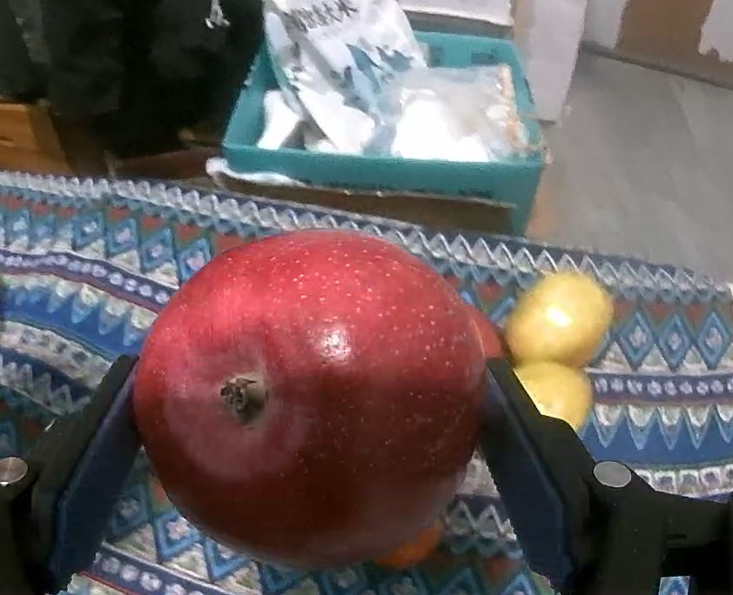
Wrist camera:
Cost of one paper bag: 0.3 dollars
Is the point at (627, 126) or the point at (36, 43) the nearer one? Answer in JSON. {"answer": "point at (36, 43)"}
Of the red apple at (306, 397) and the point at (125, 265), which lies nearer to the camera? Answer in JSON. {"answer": "red apple at (306, 397)"}
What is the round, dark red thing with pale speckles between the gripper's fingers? A red apple.
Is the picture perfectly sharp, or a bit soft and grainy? A bit soft and grainy.
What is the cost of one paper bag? One paper bag costs 0.3 dollars.
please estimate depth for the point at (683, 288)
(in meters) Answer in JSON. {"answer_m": 0.396}
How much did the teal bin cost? Can't tell from the photo.
